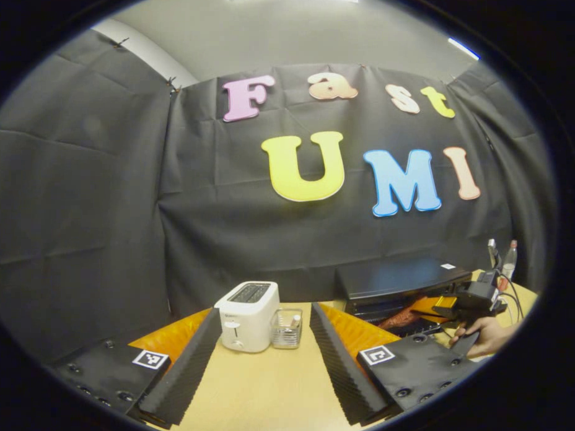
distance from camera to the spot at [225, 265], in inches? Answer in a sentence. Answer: The spot at [225, 265] sits 30 in from the camera.
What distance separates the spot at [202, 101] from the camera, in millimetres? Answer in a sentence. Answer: The camera is separated from the spot at [202, 101] by 879 mm.
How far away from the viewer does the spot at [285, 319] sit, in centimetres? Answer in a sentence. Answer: The camera is separated from the spot at [285, 319] by 51 cm.
